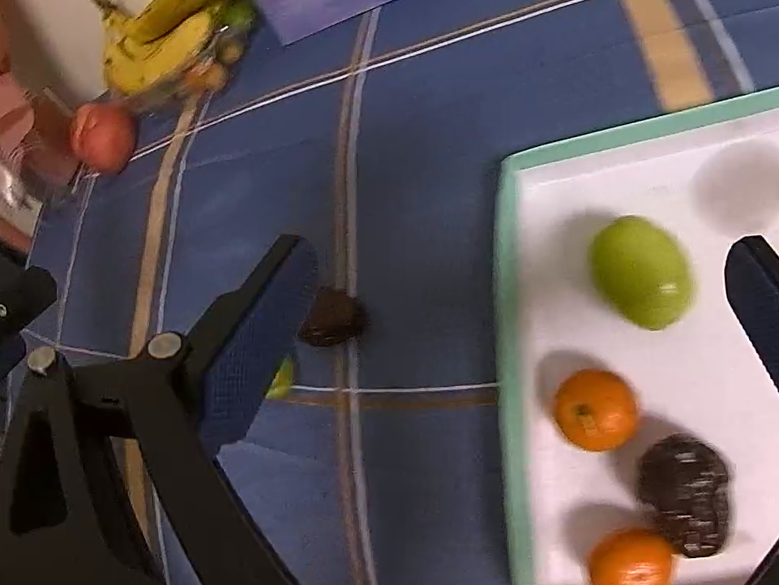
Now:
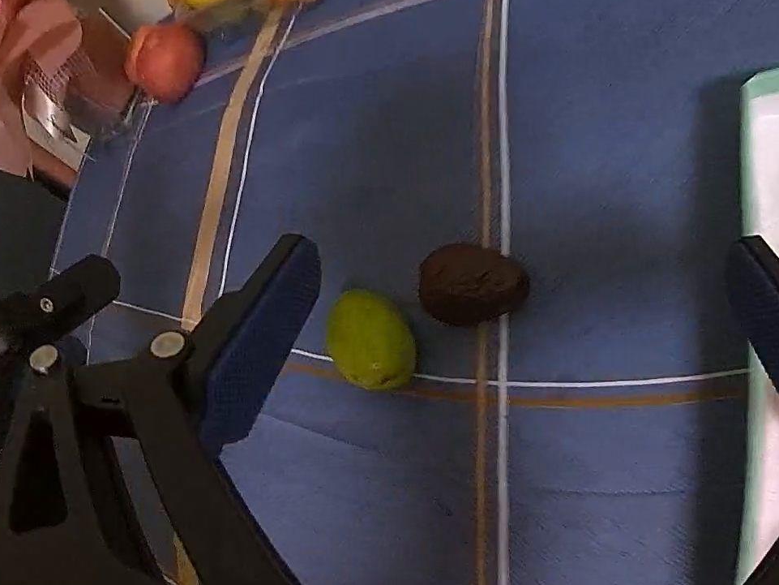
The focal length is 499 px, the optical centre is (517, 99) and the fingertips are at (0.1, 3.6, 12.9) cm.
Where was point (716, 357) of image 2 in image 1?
[488, 372]
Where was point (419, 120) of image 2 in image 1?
[295, 191]
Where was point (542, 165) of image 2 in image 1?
[379, 225]
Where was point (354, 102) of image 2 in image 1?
[251, 177]
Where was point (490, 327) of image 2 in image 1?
[343, 348]
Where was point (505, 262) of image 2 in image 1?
[351, 301]
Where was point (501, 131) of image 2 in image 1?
[349, 199]
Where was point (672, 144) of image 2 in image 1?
[467, 207]
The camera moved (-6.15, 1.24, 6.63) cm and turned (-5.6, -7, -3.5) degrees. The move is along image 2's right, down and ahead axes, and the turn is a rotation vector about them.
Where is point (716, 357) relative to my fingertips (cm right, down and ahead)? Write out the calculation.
Same point in image 1: (488, 372)
Lens distortion: too large to triangulate
Estimated depth: about 15.4 cm
Right of the camera: about 7.3 cm
Down from the camera: about 9.4 cm
Offset = (right, down, depth) - fingertips = (7.3, 9.4, 15.4) - (0.1, 3.6, 12.9) = (7.2, 5.8, 2.5) cm
Between the fingers? no
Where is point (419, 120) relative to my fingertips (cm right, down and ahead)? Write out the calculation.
Same point in image 1: (295, 191)
Lens distortion: too large to triangulate
Estimated depth: about 26.5 cm
Right of the camera = (x - centre x) * depth / focal length = (419 - 517) * 26.5 / 499 = -5.2 cm
Down from the camera = (y - centre y) * depth / focal length = (120 - 99) * 26.5 / 499 = 1.1 cm
Offset = (right, down, depth) - fingertips = (-5.2, 1.1, 26.5) - (0.1, 3.6, 12.9) = (-5.3, -2.5, 13.6) cm
Between the fingers? no
